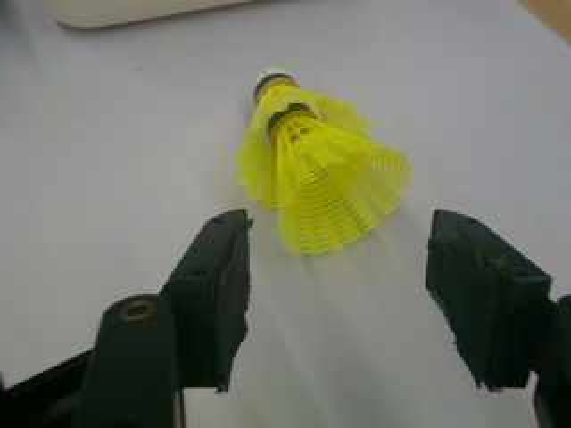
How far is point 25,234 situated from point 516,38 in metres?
0.34

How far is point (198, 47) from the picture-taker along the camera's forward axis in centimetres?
25.8

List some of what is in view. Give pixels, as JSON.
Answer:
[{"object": "yellow shuttlecock", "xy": [322, 173]}]

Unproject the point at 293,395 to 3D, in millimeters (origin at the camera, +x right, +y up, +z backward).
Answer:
(4, -76, -162)

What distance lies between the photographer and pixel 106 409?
49mm

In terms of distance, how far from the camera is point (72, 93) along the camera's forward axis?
234mm

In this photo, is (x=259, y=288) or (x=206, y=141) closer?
(x=259, y=288)

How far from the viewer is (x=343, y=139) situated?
0.17 meters

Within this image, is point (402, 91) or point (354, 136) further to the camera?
point (402, 91)

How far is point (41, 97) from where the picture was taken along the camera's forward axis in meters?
0.23

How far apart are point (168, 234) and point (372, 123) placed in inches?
5.27

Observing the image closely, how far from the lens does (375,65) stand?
10.16 inches

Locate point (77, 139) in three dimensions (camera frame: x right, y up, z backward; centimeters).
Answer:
(-11.4, 4.1, -21.8)

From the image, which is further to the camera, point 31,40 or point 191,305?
point 31,40

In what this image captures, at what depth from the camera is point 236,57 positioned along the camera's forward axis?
0.836 feet

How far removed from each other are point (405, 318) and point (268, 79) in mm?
143

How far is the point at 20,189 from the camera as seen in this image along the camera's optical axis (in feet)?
0.66

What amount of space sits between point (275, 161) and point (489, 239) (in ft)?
0.42
